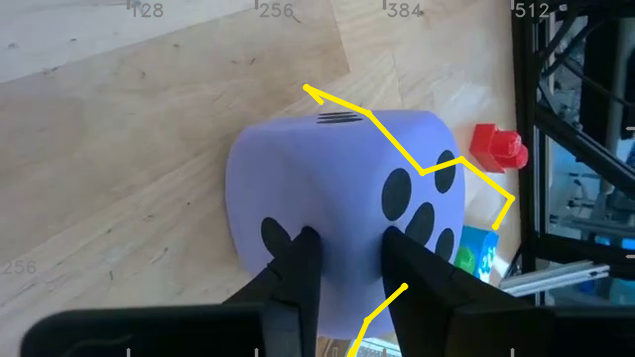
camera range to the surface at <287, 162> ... 10.4 cm
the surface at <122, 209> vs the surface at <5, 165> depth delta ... 2.1 cm
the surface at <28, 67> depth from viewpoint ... 9.1 cm
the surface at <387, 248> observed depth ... 9.2 cm
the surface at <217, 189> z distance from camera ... 13.4 cm
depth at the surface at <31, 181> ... 9.5 cm
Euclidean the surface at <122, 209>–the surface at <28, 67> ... 4.9 cm
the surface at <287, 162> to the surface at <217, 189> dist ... 4.5 cm
